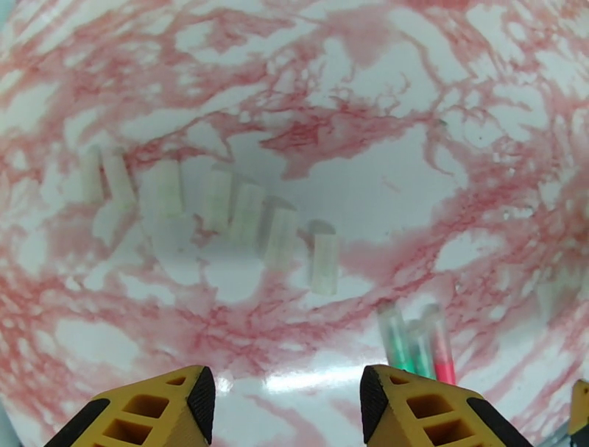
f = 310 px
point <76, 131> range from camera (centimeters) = 18.9
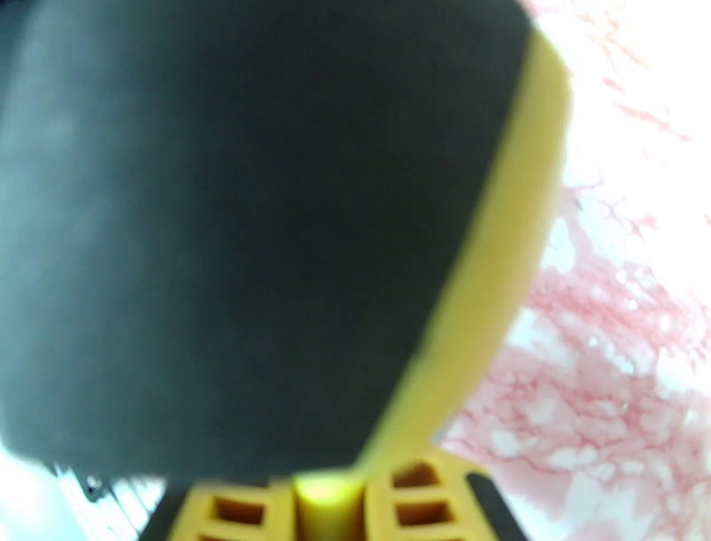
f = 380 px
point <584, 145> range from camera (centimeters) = 21.1
